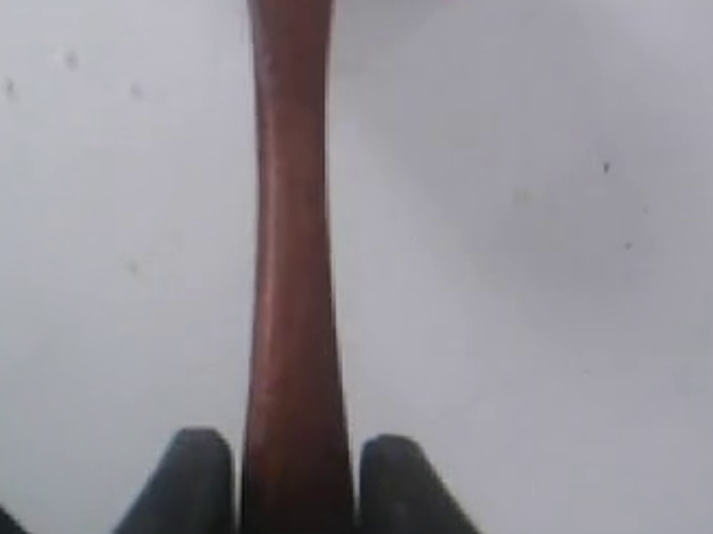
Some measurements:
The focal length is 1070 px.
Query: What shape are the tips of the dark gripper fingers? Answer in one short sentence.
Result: The fingertips are blunt with rounded corners.
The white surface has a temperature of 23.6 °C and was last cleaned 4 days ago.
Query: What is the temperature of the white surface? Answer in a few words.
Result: 23.6 °C
Query: Estimate, in the real 3D scene, the distance from the spot at x=144, y=354 to the spot at x=129, y=229. In cm, please.
Result: Close to 3.8 centimeters.
Query: Please give distance of the spot at x=107, y=469 from the spot near x=293, y=151. In cm, please.
Result: The distance is about 22.4 centimeters.
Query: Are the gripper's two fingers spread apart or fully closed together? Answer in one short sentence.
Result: The fingers are apart, with a gap between them.
Query: How far is the spot near x=293, y=151 from me, looking through this camera? In cm, please.
Result: Its depth is about 12.0 centimeters.
Query: Using depth, how far is the spot at x=670, y=421 from the spot at x=197, y=384? In cm, please.
Result: That's roughly 13.9 centimeters.
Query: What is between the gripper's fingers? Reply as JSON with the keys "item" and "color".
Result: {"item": "long, smooth handle-like object", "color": "reddish-brown"}
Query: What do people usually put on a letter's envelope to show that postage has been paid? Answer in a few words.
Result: A postage stamp
